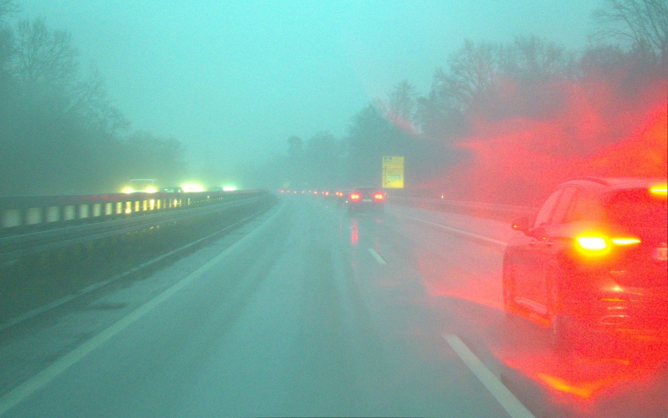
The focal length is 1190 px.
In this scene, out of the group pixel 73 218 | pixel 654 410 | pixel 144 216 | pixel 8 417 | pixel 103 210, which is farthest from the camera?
pixel 144 216

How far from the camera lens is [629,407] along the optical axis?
863 cm

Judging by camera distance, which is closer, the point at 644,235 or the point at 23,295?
the point at 644,235

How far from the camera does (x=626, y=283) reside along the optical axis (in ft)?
29.5

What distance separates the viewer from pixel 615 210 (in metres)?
8.96

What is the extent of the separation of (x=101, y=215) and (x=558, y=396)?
15384mm

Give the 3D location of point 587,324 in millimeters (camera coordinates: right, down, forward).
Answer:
(1930, 898, 8999)

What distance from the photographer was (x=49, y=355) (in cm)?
1062

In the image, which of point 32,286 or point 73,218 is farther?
point 73,218

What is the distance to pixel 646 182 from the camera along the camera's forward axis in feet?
29.3

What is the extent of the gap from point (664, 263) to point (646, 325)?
477 millimetres

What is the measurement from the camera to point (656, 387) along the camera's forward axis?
28.9 feet

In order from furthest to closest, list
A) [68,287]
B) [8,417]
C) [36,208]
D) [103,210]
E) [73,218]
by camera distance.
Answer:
1. [103,210]
2. [73,218]
3. [36,208]
4. [68,287]
5. [8,417]

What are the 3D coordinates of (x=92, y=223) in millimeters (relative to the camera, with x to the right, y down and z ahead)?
(-4412, 346, 21986)

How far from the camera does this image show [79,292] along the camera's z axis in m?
15.9

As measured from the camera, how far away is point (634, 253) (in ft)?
29.7

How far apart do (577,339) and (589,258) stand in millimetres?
649

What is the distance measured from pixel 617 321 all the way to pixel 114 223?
1696 centimetres

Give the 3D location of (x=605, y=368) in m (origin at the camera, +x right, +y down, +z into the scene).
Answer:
(2.09, 1.24, 9.10)

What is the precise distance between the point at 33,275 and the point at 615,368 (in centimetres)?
880

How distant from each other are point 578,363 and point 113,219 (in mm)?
16820

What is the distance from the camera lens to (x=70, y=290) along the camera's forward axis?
15.7 m

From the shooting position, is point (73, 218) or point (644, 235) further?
point (73, 218)
